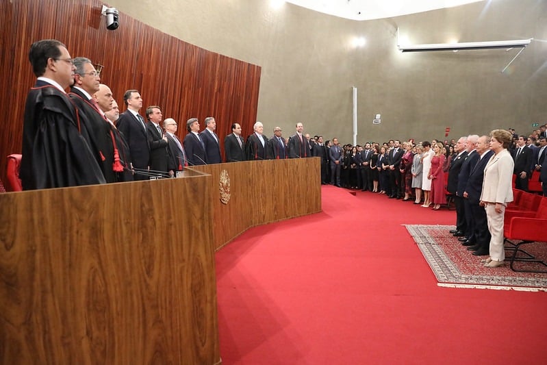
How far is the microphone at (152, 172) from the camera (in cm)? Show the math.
Opposite edges: (132, 172), (171, 174)
Real size across the line of sight ≈ 28.2 cm
Apparent size = √((171 - 132)² + (174 - 172)²) = 39 px
Focal length ≈ 390 px
Distance from the camera = focal length · real size / apparent size = 390 · 28.2 / 39 = 282.0 cm
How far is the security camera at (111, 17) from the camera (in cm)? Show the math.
Opposite edges: (110, 6), (110, 30)
Real size across the line of sight ≈ 30.3 cm
Apparent size = 30 - 6 = 24 px
Distance from the camera = focal length · real size / apparent size = 390 · 30.3 / 24 = 492.4 cm
